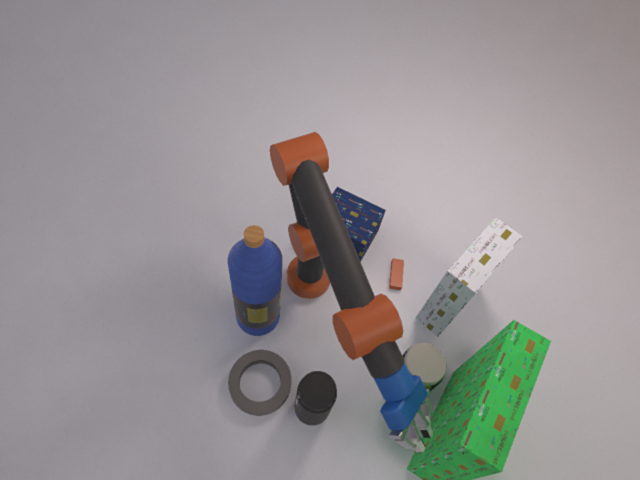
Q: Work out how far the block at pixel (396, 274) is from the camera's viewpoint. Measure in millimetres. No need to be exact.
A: 1030 millimetres
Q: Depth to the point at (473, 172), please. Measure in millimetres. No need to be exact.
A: 1220 millimetres
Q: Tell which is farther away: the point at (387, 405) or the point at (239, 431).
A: The point at (239, 431)
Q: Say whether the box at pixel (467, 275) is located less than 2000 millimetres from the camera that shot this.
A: Yes
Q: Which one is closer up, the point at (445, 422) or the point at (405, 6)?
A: The point at (445, 422)
